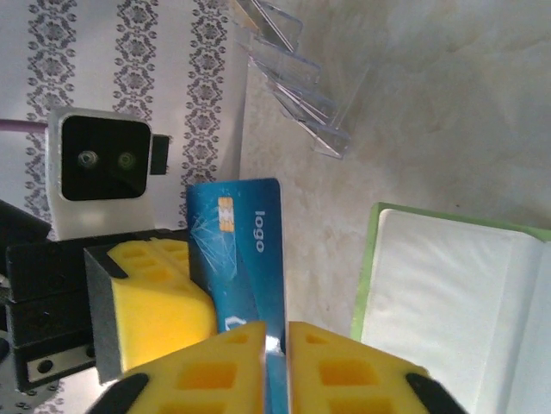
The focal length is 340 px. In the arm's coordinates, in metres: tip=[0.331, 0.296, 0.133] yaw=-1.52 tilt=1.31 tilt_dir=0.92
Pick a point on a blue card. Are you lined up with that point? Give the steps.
Blue card: pixel (246, 250)
Where the gripper would land if lowered vertically: (283, 338)
Error right in the picture ≈ -0.010 m
Error up in the picture ≈ 0.025 m
Picture right, in the arm's axes = (cos(yaw), sin(yaw)) = (cos(-1.52), sin(-1.52)) = (0.051, -0.999)
Picture up, in the arm's axes = (-sin(yaw), cos(yaw)) = (0.999, 0.051)
Move = error right · picture right + error up · picture up = -0.010 · (0.051, -0.999) + 0.025 · (0.999, 0.051) = (0.024, 0.011) m
Target = tip + move = (0.331, 0.296) + (0.024, 0.011) = (0.355, 0.307) m
Distance to move = √(0.024² + 0.011²) = 0.026 m
Lined up (within 0.02 m)? 0.026 ≥ 0.02, so no
